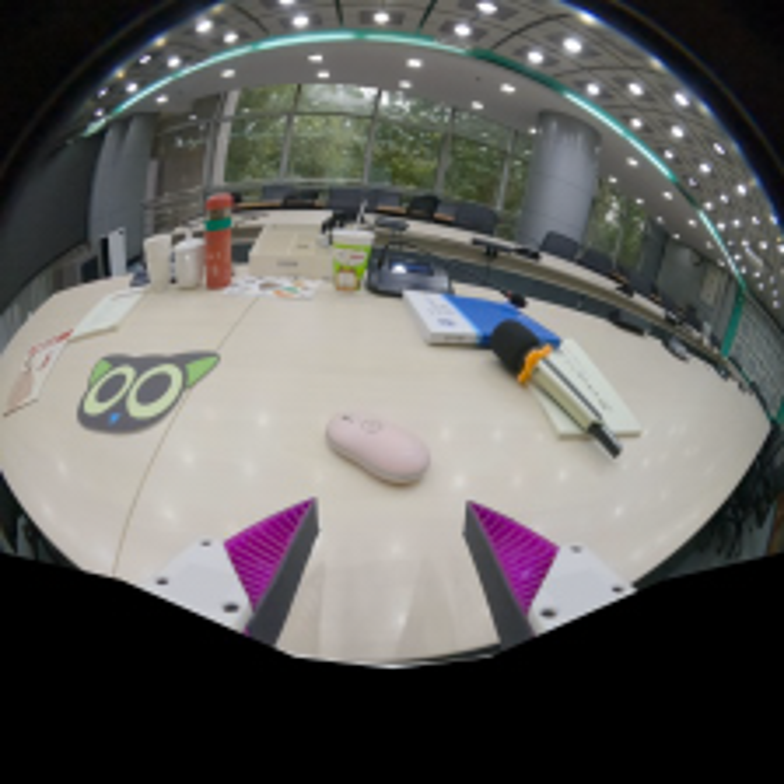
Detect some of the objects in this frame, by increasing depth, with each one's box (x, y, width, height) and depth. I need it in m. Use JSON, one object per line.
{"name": "pink computer mouse", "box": [326, 413, 104, 70], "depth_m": 0.275}
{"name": "microphone with black foam", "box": [490, 318, 133, 140], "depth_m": 0.427}
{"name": "red bottle", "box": [203, 192, 31, 98], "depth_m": 0.482}
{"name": "white cup", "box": [144, 234, 28, 56], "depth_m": 0.492}
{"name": "white cup", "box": [175, 238, 31, 49], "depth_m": 0.519}
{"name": "cream notebook", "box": [532, 340, 108, 98], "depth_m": 0.530}
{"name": "blue folder", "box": [441, 294, 119, 56], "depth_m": 0.573}
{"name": "white paper", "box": [224, 276, 98, 25], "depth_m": 0.610}
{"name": "black electronic device", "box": [368, 252, 84, 46], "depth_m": 0.658}
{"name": "white box", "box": [248, 224, 84, 56], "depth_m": 0.677}
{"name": "black electronic device", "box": [609, 308, 42, 28], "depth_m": 0.899}
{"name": "black electronic device", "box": [472, 238, 67, 21], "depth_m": 1.647}

